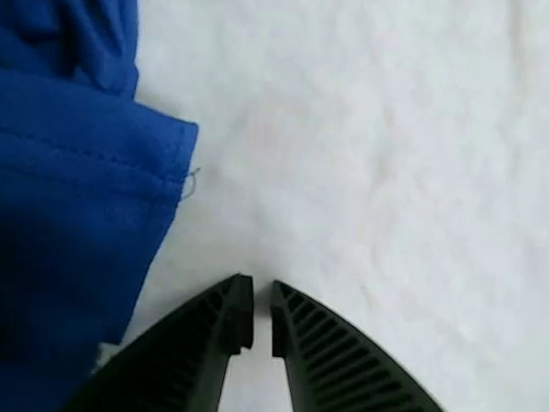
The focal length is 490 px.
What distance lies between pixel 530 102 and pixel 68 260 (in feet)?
0.350

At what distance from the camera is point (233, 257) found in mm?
120

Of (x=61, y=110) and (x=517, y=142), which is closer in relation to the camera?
(x=61, y=110)

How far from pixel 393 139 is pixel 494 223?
0.032 metres

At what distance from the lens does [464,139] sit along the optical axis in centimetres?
11.4

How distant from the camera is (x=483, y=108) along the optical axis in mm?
113

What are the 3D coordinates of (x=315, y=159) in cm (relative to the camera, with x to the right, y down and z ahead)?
(1.0, -1.1, 11.6)

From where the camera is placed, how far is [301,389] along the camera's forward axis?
9.0cm

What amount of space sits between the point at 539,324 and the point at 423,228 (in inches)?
1.53

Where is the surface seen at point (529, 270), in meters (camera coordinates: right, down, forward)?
(0.062, 0.016, 0.120)

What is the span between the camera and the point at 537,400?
0.414 feet

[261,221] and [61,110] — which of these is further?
[261,221]

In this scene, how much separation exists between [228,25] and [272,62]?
0.041ft

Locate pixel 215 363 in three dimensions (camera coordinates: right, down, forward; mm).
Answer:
(-12, 33, 104)

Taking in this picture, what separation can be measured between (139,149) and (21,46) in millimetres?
31

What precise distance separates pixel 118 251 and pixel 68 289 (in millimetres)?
14

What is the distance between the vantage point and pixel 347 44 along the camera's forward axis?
111mm

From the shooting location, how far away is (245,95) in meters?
0.113

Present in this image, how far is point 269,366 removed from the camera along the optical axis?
0.125m

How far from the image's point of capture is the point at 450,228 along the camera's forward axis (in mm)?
118

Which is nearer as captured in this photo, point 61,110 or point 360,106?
point 61,110
